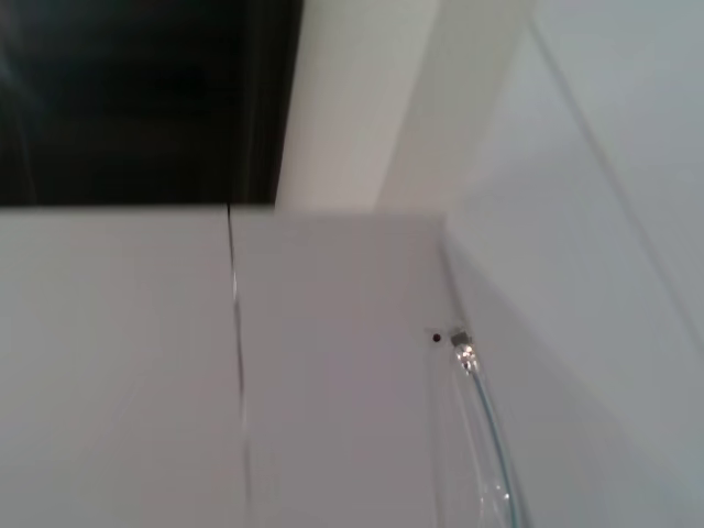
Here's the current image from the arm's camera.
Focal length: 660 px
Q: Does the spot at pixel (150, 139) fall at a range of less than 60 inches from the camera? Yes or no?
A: No
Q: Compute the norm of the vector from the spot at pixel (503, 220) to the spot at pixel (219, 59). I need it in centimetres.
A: Somewhere around 238.1 centimetres.
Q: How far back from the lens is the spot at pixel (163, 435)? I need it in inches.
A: That's 32.5 inches.
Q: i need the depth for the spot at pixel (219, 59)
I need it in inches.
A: 116.1 inches, roughly.
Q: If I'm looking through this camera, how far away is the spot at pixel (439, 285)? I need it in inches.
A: It's about 40.2 inches away.
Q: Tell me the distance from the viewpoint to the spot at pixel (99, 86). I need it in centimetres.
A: It's about 297.4 centimetres away.
